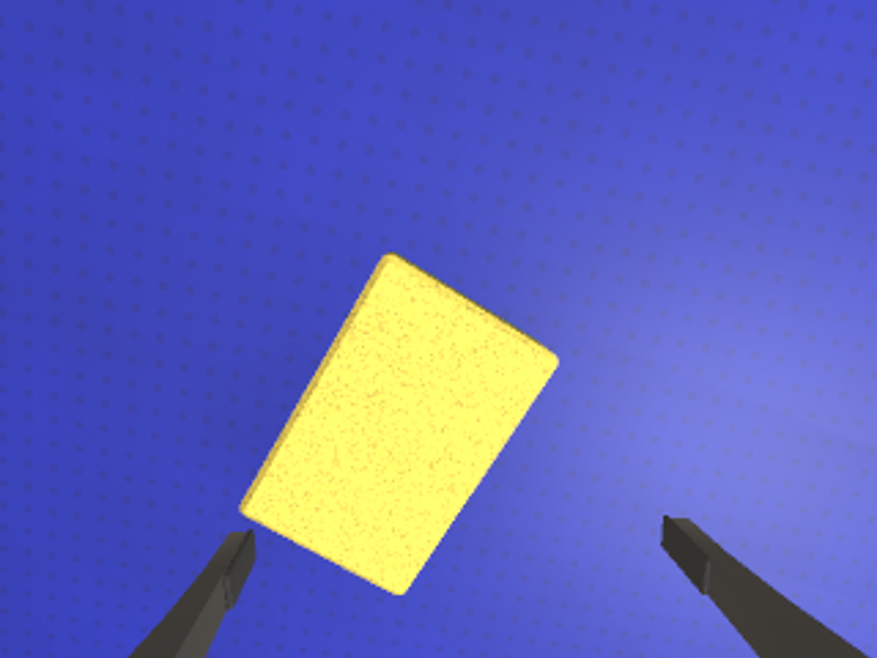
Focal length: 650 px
<question>how much further forward from the jaw tips to the sponge at (398, 426)
Answer in inches.</question>
<answer>1.8 inches</answer>
<question>is it lined up with the sponge at (398, 426) within 0.32 inches or not</question>
<answer>Nope</answer>
<question>If the gripper moves 1 inch in the direction it points, is it still short of pixel (801, 434), or not?</question>
<answer>Yep</answer>
<question>Distance and direction, both horizontal and vertical, from the gripper's aim to pixel (801, 434) (inches)?</question>
<answer>Right 4.7 inches, then up 0.1 inches</answer>
